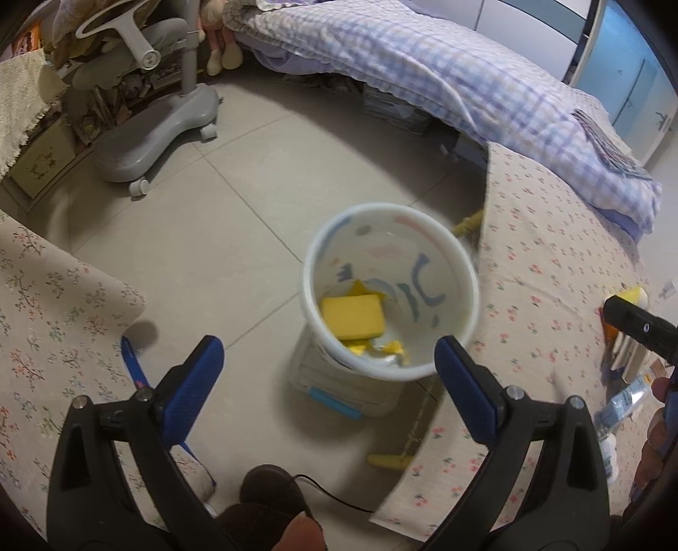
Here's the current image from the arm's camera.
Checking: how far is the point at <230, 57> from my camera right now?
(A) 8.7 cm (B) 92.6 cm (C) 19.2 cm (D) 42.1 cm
(B)
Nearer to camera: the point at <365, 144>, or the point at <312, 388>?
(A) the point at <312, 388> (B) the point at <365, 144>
(A)
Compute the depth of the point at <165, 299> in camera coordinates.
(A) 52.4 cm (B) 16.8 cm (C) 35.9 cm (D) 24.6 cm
(A)
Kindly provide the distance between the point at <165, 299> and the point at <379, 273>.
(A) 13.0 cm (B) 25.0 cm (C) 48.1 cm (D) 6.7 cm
(C)
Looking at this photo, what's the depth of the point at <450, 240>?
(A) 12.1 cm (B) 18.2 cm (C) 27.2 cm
(C)
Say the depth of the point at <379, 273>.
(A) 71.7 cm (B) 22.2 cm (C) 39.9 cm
(C)
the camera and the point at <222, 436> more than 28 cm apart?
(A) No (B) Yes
(B)
